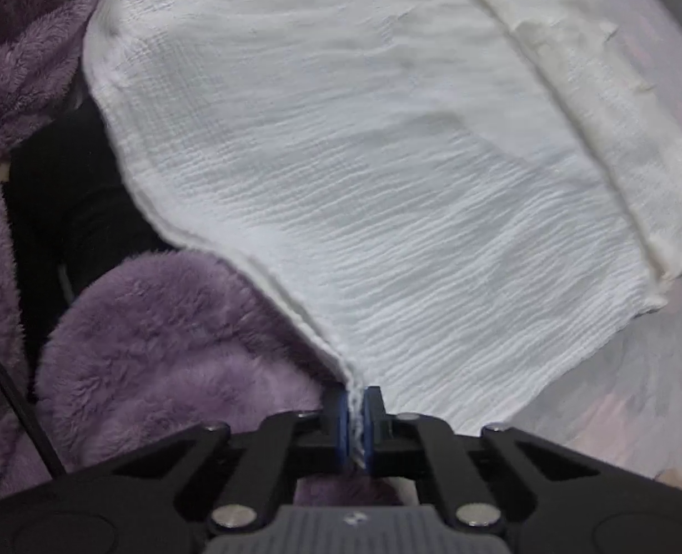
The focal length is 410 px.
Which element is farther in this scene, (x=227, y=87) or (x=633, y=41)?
(x=633, y=41)

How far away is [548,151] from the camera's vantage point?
0.33 metres

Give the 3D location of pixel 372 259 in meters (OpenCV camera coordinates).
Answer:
(0.020, -0.011, 0.262)

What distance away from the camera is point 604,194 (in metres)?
0.34

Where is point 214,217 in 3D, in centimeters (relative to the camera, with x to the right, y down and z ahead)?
(-7.6, -3.6, 24.0)

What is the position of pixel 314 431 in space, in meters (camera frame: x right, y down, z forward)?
(-0.007, 0.038, 0.098)

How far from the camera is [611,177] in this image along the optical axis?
34.7 centimetres

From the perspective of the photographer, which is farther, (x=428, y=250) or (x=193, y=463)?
(x=428, y=250)

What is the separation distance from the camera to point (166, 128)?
0.25 metres

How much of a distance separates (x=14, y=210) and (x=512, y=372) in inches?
13.46

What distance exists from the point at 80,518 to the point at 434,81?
14.31 inches

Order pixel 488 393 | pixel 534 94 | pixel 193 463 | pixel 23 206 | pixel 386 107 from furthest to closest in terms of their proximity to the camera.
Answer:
pixel 534 94
pixel 386 107
pixel 488 393
pixel 23 206
pixel 193 463

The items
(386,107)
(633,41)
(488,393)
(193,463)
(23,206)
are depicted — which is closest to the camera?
(193,463)

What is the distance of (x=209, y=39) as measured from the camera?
11.24 inches

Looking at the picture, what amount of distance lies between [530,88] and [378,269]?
26.5 centimetres

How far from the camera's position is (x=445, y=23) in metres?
0.35

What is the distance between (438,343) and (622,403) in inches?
7.34

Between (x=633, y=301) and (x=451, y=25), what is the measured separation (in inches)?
12.58

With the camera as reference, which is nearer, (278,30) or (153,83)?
(153,83)

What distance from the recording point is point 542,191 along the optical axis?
0.32m

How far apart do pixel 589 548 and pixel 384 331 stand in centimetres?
20.7

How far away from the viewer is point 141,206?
0.718 feet

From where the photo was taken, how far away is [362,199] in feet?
0.89
